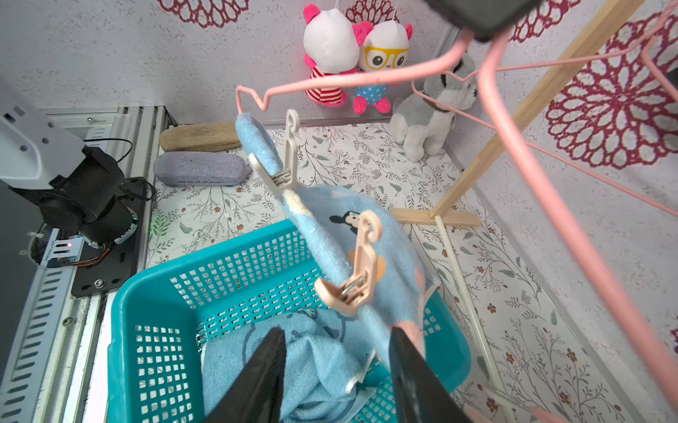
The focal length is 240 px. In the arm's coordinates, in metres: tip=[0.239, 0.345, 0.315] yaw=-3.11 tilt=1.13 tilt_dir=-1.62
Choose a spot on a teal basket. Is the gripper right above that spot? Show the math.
Teal basket: at (248, 279)
Spot straight below the gripper: (301, 383)
Gap right in the picture ≈ -0.093 m
Gap up in the picture ≈ 0.123 m
Picture right, in the arm's axes = (cos(yaw), sin(yaw)) = (cos(-3.11), sin(-3.11)) = (-1.000, -0.032)
Picture up, in the arm's axes = (-sin(yaw), cos(yaw)) = (0.032, -1.000)
Move = gap right * picture right + gap up * picture up = -0.093 * (-1.000, -0.032) + 0.123 * (0.032, -1.000) = (0.097, -0.120) m
Goal = tip + move = (0.239, 0.345) + (0.097, -0.120) = (0.336, 0.225) m
Length of the move = sqrt(0.097^2 + (-0.120)^2) = 0.154 m
Lined up (within 0.02 m)? 0.154 >= 0.02, so no
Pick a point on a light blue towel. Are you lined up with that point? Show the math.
Light blue towel: at (328, 359)
Spot straight below the gripper: (301, 383)
Gap right in the picture ≈ 0.027 m
Gap up in the picture ≈ 0.021 m
Picture right, in the arm's axes = (cos(yaw), sin(yaw)) = (cos(-3.11), sin(-3.11)) = (-1.000, -0.032)
Picture up, in the arm's axes = (-sin(yaw), cos(yaw)) = (0.032, -1.000)
Move = gap right * picture right + gap up * picture up = 0.027 * (-1.000, -0.032) + 0.021 * (0.032, -1.000) = (-0.026, -0.022) m
Goal = tip + move = (0.239, 0.345) + (-0.026, -0.022) = (0.213, 0.323) m
Length of the move = sqrt((-0.026)^2 + (-0.022)^2) = 0.034 m
Lined up (within 0.02 m)? 0.034 >= 0.02, so no
